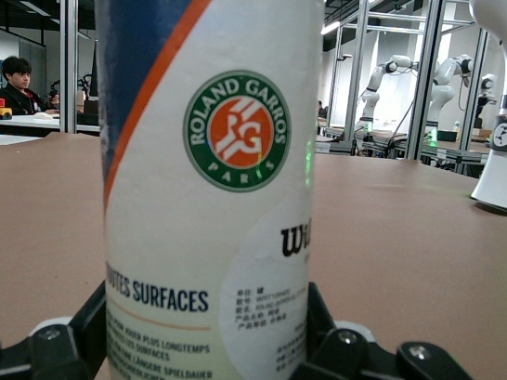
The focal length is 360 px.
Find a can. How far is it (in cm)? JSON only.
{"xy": [209, 46], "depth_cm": 9.5}
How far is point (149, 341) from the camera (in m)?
0.108
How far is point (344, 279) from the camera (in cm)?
29.6
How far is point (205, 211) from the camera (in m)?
0.102
